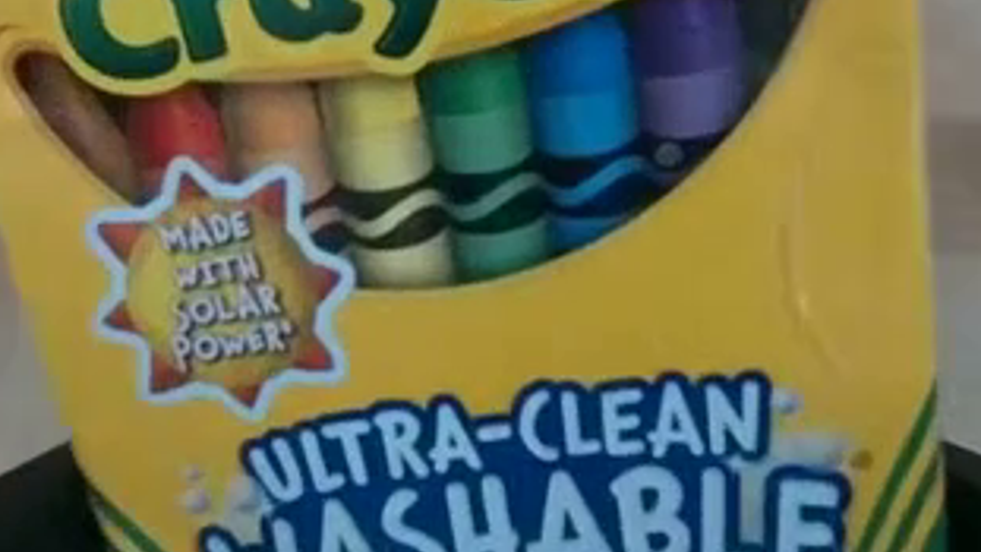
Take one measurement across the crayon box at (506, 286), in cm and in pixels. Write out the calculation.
Physical size ≈ 7.1 cm
Opposite edges: (23, 299), (928, 275)
Size in the image = √((928 − 23)² + (299 − 275)²) = 905 px
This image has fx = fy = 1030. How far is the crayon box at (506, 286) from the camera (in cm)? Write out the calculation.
Distance from the camera = focal length × physical size ÷ size in the image = 1030 × 7.1 ÷ 905 = 8.1 cm
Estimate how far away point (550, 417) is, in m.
0.081
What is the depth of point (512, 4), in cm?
7.4
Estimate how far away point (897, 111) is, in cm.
7.4
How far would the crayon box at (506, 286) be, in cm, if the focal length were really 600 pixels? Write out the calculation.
Distance from the camera = focal length × physical size ÷ size in the image = 600 × 7.1 ÷ 905 = 4.7 cm
